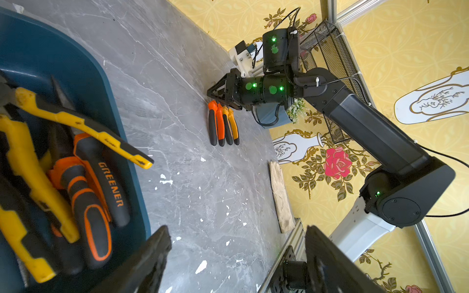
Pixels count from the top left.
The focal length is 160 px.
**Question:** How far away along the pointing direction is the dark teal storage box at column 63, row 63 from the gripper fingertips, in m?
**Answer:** 0.127 m

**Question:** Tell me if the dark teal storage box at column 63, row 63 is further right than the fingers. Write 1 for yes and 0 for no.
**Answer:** 0

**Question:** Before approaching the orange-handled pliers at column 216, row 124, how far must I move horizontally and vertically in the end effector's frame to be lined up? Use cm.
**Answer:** left: 4.8 cm, then down: 6.4 cm

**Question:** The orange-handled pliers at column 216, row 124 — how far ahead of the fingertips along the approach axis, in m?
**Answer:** 0.328 m

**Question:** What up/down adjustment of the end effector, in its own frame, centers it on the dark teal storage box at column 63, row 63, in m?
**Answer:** up: 0.079 m

